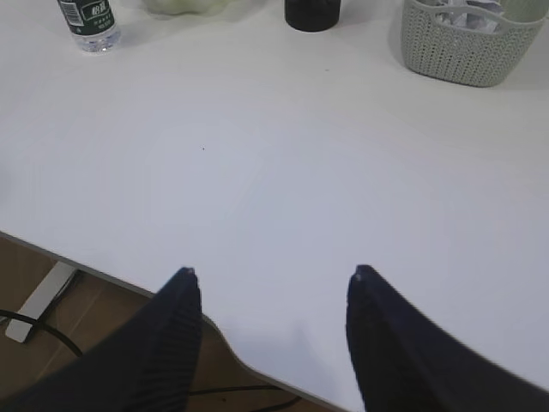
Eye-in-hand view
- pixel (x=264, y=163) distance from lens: 17 in
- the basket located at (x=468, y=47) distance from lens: 18 in
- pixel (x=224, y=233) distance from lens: 15 in
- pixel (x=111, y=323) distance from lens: 44 in
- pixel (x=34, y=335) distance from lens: 44 in
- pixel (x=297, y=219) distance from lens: 16 in
